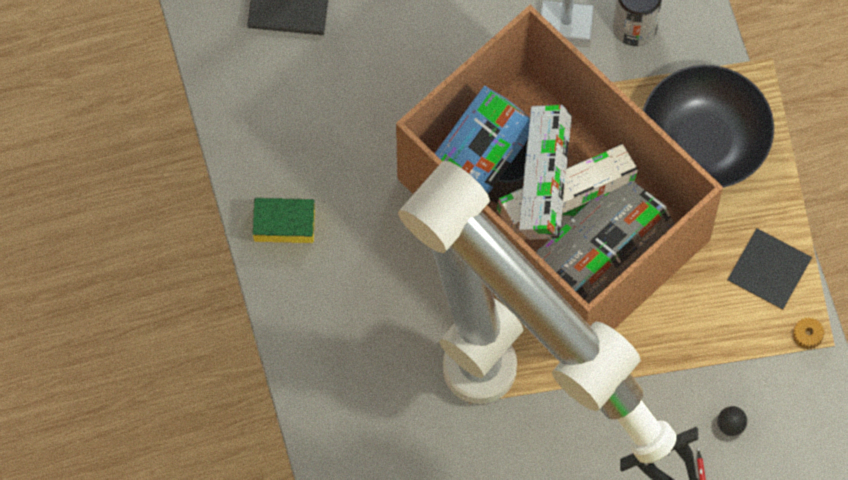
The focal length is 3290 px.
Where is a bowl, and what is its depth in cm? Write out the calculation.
Pixel: (715, 120)
Edges: (672, 73), (764, 160)
Size in the image = √((764 - 672)² + (160 - 73)²) = 127 px
Real size ≈ 18.6 cm
Depth = focal length · real size / size in the image = 3290 · 18.6 / 127 = 481.8 cm
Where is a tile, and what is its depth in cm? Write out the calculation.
Pixel: (769, 268)
Edges: (742, 253), (797, 283)
Size in the image = √((797 - 742)² + (283 - 253)²) = 63 px
Real size ≈ 9.0 cm
Depth = focal length · real size / size in the image = 3290 · 9.0 / 63 = 470.0 cm
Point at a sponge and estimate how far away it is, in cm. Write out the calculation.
Pixel: (283, 220)
Edges: (253, 220), (314, 220)
Size in the image = 314 - 253 = 61 px
Real size ≈ 8.7 cm
Depth = focal length · real size / size in the image = 3290 · 8.7 / 61 = 469.2 cm
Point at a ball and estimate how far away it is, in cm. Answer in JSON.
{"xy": [732, 421], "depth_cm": 459.9}
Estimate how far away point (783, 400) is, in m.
4.652
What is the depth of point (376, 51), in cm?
483.1
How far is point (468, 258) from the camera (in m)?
4.169
